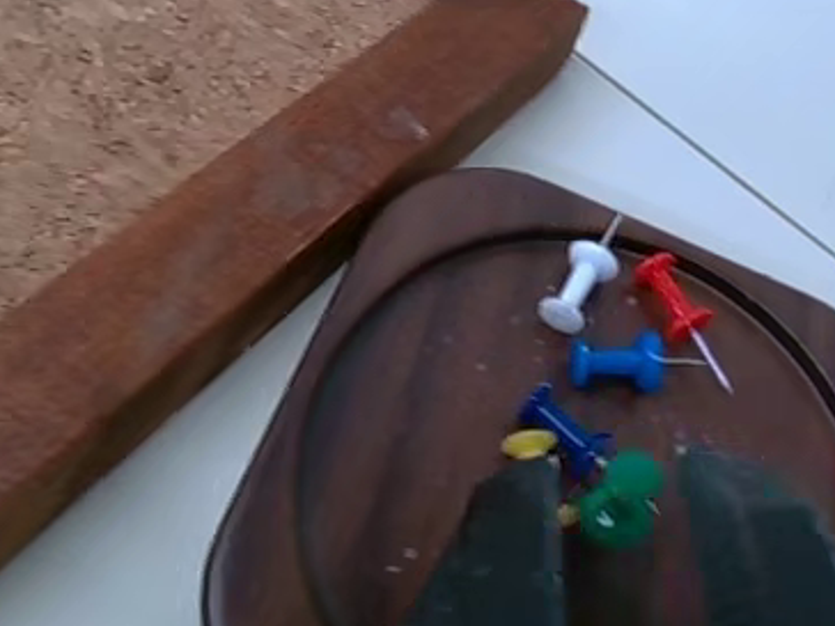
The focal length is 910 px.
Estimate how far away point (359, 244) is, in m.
0.134
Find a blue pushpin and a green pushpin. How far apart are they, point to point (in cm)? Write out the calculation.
Blue pushpin: at (581, 445), depth ≈ 12.1 cm
Green pushpin: at (618, 507), depth ≈ 11.7 cm
Difference across the image ≈ 0.9 cm
Depth difference = 12.1 - 11.7 = 0.4 cm
Distance = √(difference across the image² + depth difference²) = √(0.9² + 0.4²) = 1.0 cm
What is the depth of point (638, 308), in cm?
13.8
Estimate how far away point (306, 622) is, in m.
0.104
